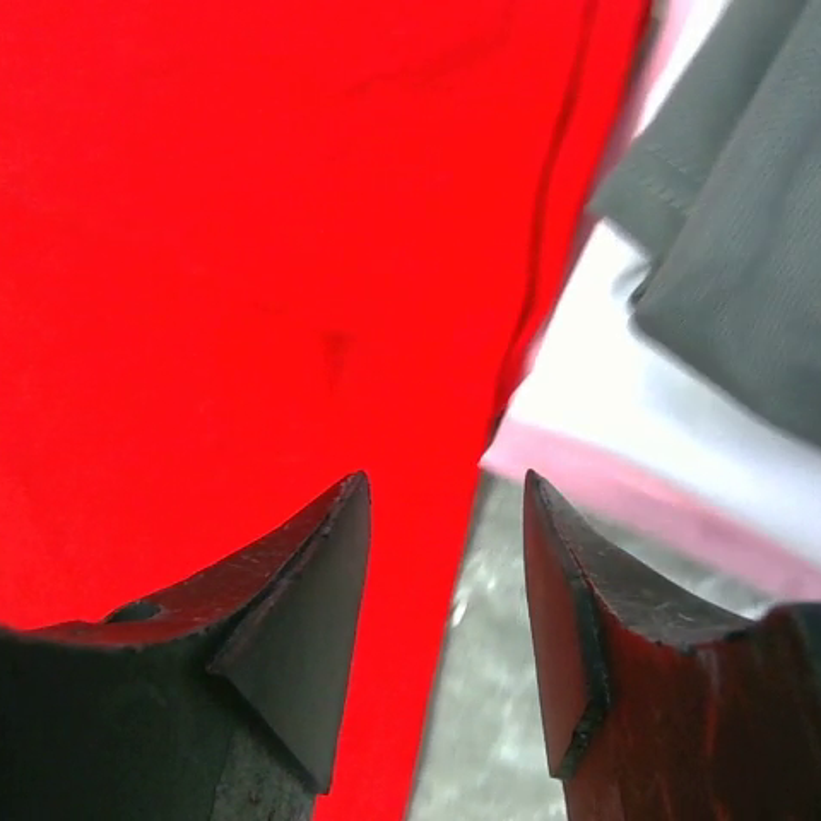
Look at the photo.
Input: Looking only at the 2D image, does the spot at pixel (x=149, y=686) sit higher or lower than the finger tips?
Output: The spot at pixel (x=149, y=686) is lower in the 2D image.
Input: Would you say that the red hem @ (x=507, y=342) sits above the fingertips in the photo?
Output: Yes.
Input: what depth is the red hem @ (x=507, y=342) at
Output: Maybe 18.2 cm.
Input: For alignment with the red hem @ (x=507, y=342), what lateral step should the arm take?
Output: From here, 1.6 cm to the right.
